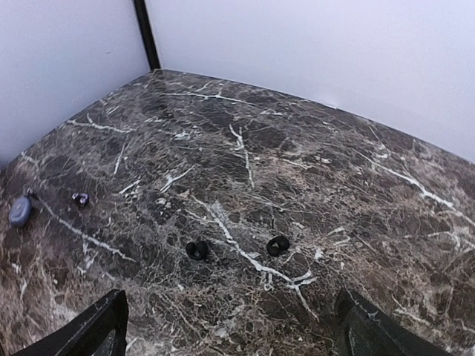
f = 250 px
Figure out whether the blue-grey oval case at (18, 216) lies left or right of the hand.
left
how far forward along the approach axis is the blue-grey oval case relative to the finger tips
Answer in millimeters. No need to be exact. Just the number.
207
